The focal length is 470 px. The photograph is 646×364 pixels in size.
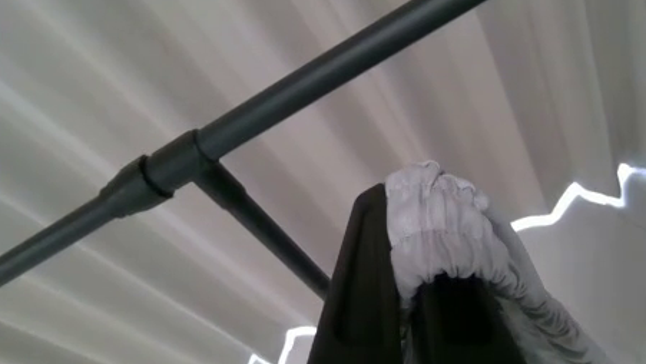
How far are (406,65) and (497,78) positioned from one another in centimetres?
23.2

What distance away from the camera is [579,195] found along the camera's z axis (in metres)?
1.344

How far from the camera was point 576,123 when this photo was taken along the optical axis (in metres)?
1.178

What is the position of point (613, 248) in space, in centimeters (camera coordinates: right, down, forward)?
(80.6, 18.4, 121.6)

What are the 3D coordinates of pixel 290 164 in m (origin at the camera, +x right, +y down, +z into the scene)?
(-0.076, -0.041, 1.125)

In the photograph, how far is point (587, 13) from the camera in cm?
99.2

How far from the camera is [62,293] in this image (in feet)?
3.967

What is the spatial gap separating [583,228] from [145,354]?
137.9 centimetres

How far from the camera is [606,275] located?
118.0 centimetres

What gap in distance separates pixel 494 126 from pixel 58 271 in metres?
1.142

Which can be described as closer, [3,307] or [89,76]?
[89,76]

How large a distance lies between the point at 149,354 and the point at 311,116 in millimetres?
938

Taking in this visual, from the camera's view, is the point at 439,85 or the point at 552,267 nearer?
the point at 439,85

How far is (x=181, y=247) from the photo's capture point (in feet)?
3.980

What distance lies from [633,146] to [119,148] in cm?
132.0

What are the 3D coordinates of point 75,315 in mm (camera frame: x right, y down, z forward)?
(-669, 365, 1275)

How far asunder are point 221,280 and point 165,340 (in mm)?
286

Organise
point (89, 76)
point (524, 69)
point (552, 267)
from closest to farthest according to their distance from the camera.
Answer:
point (89, 76) < point (524, 69) < point (552, 267)

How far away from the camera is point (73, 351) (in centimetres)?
136.2

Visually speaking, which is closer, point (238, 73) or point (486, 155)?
point (238, 73)

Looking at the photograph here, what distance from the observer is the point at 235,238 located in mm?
1222

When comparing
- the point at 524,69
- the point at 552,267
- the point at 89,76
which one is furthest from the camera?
the point at 552,267

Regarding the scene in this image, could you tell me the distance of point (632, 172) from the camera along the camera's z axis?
129.8 cm
